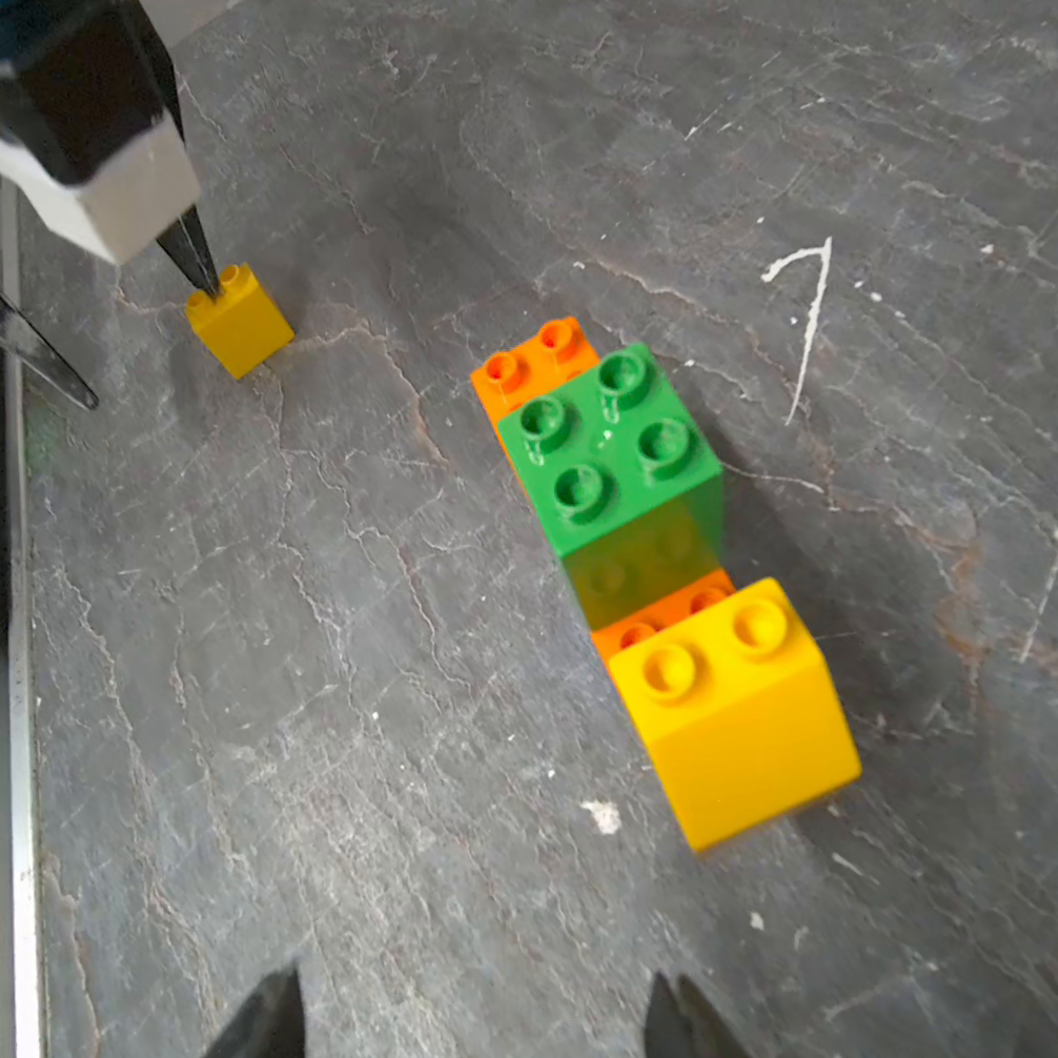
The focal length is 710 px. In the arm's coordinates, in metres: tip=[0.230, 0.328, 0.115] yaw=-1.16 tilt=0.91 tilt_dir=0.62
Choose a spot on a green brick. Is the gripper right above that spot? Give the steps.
Green brick: pixel (622, 476)
Spot straight below the gripper: (592, 977)
Error right in the image ≈ 0.022 m
Error up in the image ≈ 0.079 m
Image right, in the arm's axes = (cos(yaw), sin(yaw)) = (cos(-1.16), sin(-1.16)) = (0.399, -0.917)
Image up, in the arm's axes = (-sin(yaw), cos(yaw)) = (0.917, 0.399)
Move = error right × image right + error up × image up = 0.022 × (0.399, -0.917) + 0.079 × (0.917, 0.399) = (0.081, 0.011) m
New position = tip + move = (0.230, 0.328) + (0.081, 0.011) = (0.311, 0.339) m
Length of the move = √(0.081² + 0.011²) = 0.082 m
Lined up (within 0.02 m)? 0.082 ≥ 0.02, so no
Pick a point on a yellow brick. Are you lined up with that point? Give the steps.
Yellow brick: pixel (727, 691)
Spot straight below the gripper: (592, 977)
Error right in the image ≈ 0.036 m
Error up in the image ≈ 0.043 m
Image right, in the arm's axes = (cos(yaw), sin(yaw)) = (cos(-1.16), sin(-1.16)) = (0.399, -0.917)
Image up, in the arm's axes = (-sin(yaw), cos(yaw)) = (0.917, 0.399)
Move = error right × image right + error up × image up = 0.036 × (0.399, -0.917) + 0.043 × (0.917, 0.399) = (0.054, -0.016) m
New position = tip + move = (0.230, 0.328) + (0.054, -0.016) = (0.284, 0.312) m
Length of the move = √(0.054² + (-0.016)²) = 0.056 m
Lined up (within 0.02 m)? 0.056 ≥ 0.02, so no
